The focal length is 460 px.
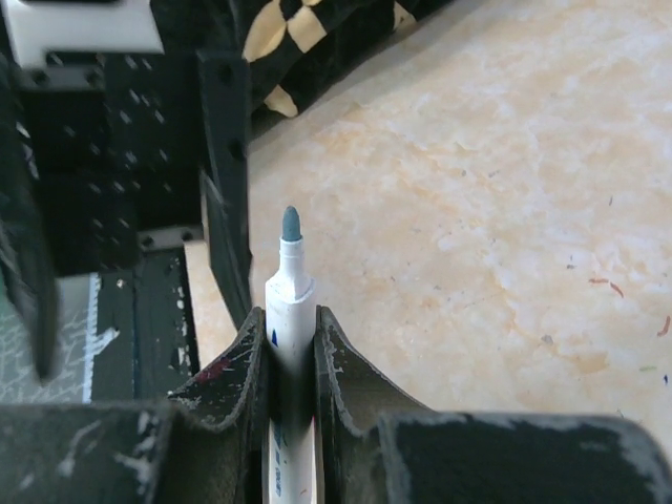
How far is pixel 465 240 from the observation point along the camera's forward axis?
0.373 meters

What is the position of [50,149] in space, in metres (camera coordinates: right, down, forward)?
(-0.120, -0.043, 0.183)

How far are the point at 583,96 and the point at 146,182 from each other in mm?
376

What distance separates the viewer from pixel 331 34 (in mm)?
501

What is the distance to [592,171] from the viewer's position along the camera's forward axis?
1.191 feet

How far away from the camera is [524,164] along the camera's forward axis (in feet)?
1.283

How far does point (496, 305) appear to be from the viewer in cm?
33.5

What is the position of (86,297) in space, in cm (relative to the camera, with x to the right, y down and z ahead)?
(-29.9, 5.5, 52.4)

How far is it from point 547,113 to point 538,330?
20.5cm

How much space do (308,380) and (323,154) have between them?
410 mm

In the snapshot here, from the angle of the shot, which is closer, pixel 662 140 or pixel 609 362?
pixel 609 362

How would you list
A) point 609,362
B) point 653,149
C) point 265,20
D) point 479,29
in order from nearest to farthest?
point 609,362, point 653,149, point 265,20, point 479,29

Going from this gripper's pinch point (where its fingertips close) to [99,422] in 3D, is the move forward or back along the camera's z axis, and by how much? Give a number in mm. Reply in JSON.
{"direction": "back", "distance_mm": 116}

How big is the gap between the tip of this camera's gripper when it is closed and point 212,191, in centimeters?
7.9

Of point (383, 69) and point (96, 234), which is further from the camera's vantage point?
point (383, 69)

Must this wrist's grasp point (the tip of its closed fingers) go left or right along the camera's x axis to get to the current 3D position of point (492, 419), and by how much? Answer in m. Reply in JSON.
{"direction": "right", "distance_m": 0.025}

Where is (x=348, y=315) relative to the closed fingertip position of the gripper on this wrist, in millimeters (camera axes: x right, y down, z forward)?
(22, 31, 230)

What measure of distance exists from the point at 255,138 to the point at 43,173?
40.4 cm

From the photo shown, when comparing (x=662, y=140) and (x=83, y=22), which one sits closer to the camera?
(x=83, y=22)

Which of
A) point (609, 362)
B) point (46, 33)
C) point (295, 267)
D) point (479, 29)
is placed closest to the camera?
point (295, 267)

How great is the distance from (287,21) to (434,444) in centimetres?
51.1

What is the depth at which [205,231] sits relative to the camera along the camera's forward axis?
0.735ft

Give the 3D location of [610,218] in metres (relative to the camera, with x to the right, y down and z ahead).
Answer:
(0.197, -0.024, 0.336)

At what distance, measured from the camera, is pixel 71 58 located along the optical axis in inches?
6.87

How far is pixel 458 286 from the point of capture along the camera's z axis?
354 millimetres

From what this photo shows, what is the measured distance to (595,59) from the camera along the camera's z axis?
423 millimetres

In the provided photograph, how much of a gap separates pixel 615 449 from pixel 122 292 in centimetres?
53.8
